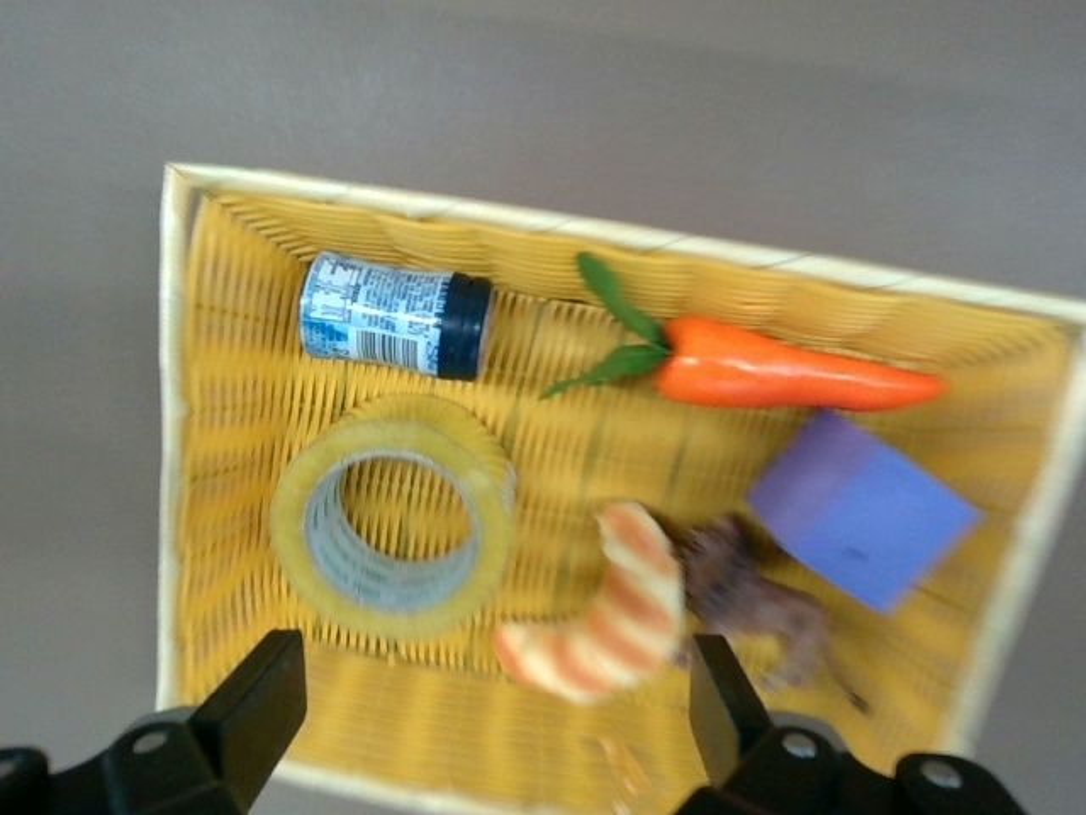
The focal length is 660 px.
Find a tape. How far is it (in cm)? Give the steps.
Position in the image: (375, 593)
Edges: (314, 605), (488, 431)
Size in pixels = √((488 − 314)² + (605 − 431)²) = 246 px
Actual size ≈ 11.8 cm
Distance = focal length × actual size ÷ size in pixels = 660 × 11.8 ÷ 246 = 31.7 cm
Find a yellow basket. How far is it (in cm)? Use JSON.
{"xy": [416, 720], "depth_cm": 33.6}
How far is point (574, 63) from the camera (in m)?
0.296
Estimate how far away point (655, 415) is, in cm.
32.7
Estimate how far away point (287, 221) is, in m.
0.284
